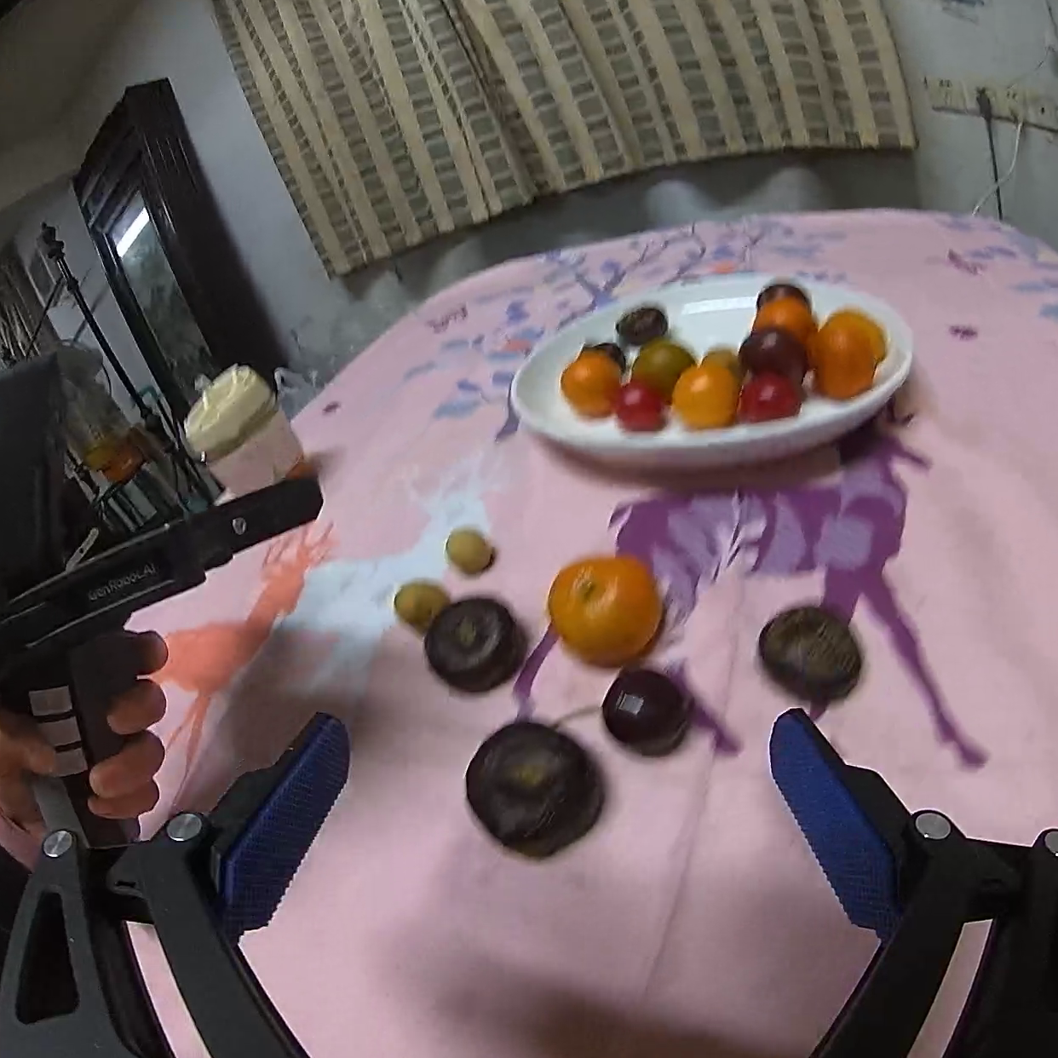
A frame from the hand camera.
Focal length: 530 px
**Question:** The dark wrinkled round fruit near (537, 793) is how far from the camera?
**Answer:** Approximately 13.4 cm.

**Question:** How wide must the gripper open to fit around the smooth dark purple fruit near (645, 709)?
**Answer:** Approximately 2.9 cm.

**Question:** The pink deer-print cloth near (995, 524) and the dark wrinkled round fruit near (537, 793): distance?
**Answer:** Approximately 21.2 cm.

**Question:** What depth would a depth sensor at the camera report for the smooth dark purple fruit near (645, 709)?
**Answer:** Approximately 15.8 cm.

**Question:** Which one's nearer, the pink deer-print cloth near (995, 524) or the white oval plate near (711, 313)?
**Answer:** The pink deer-print cloth.

